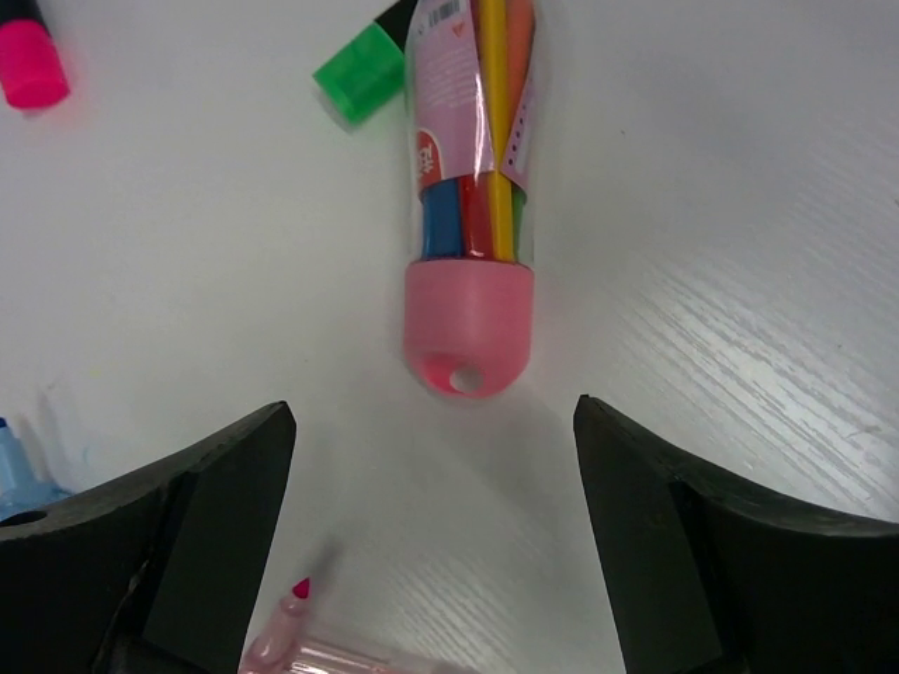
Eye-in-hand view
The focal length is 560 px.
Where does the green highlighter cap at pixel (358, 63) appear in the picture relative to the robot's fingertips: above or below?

Above

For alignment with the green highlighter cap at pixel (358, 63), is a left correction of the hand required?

Yes

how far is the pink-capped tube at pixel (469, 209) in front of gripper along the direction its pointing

0.054 m

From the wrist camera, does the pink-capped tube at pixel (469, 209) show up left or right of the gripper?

Right

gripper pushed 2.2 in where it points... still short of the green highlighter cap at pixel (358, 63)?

Yes

